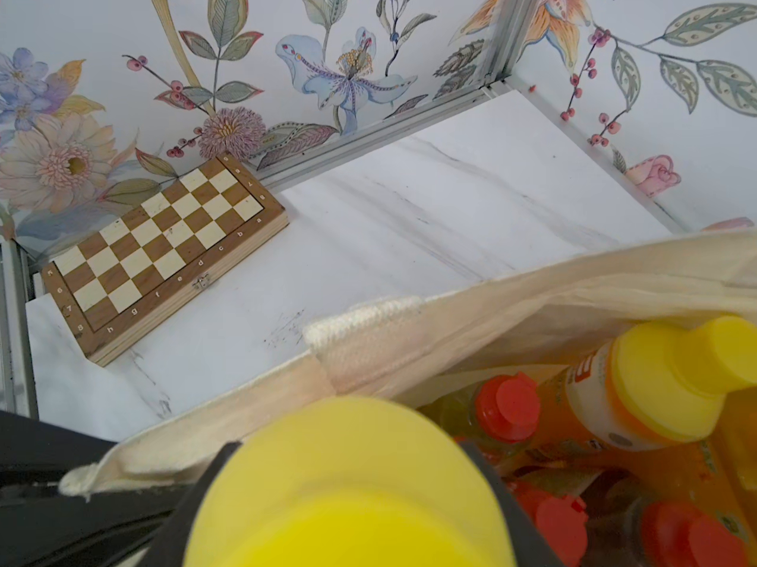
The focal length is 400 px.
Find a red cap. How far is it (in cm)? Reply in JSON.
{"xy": [507, 402], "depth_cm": 19.5}
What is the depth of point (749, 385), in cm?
16.7
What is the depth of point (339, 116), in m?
0.588
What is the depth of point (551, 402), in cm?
27.6
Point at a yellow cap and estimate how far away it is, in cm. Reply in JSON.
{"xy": [725, 355], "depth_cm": 17.0}
